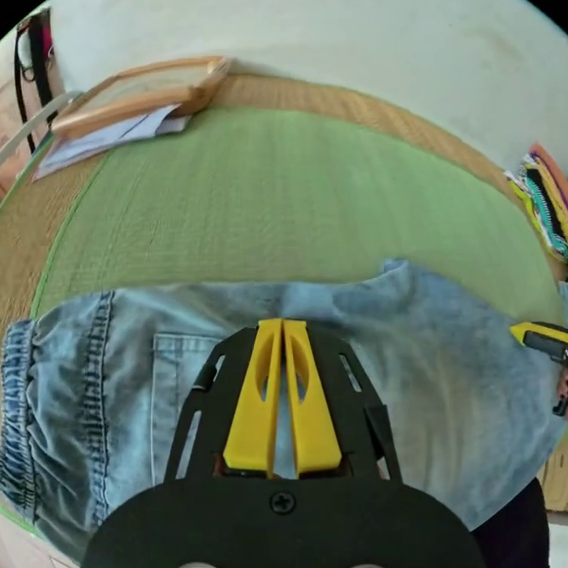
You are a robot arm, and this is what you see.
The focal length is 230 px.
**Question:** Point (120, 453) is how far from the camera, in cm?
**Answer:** ~11.1 centimetres

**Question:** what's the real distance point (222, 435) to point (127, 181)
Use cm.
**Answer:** ~36.6 centimetres

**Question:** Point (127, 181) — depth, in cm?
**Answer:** ~27.8 centimetres

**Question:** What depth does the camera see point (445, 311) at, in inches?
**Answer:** ~9.8 inches

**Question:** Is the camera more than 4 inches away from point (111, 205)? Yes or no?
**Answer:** yes

